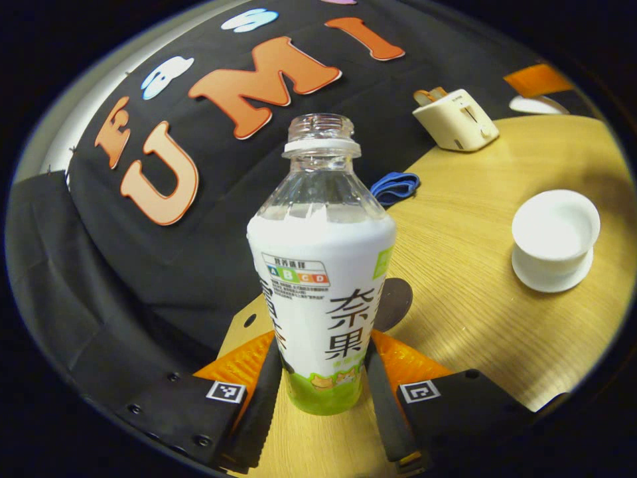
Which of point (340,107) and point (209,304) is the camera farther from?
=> point (209,304)
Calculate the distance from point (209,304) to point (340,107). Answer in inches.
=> 30.5
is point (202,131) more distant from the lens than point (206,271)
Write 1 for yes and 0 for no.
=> 0
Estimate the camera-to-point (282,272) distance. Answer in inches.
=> 2.8
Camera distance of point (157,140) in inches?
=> 16.5
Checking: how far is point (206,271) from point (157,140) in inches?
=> 19.0
